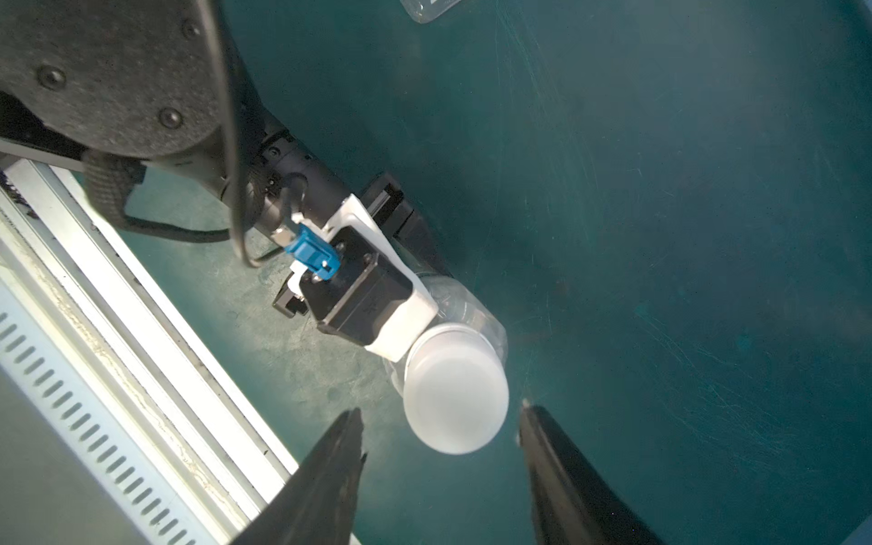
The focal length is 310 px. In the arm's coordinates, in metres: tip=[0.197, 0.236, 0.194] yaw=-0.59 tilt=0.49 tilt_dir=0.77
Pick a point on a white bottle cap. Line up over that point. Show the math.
White bottle cap: pixel (455, 391)
Going straight down, the gripper lands at: (431, 399)
Gap right in the image ≈ 0.009 m
Gap up in the image ≈ 0.003 m
Image right, in the arm's axes = (cos(yaw), sin(yaw)) = (cos(-0.59), sin(-0.59)) = (0.831, -0.556)
Image up, in the arm's axes = (-sin(yaw), cos(yaw)) = (0.556, 0.831)
Move = gap right × image right + gap up × image up = 0.009 × (0.831, -0.556) + 0.003 × (0.556, 0.831) = (0.009, -0.003) m
Target = tip + move = (0.197, 0.236) + (0.009, -0.003) = (0.206, 0.233) m
Distance to move = √(0.009² + (-0.003)²) = 0.009 m
Lined up already (within 0.02 m)? 0.009 < 0.02, so yes
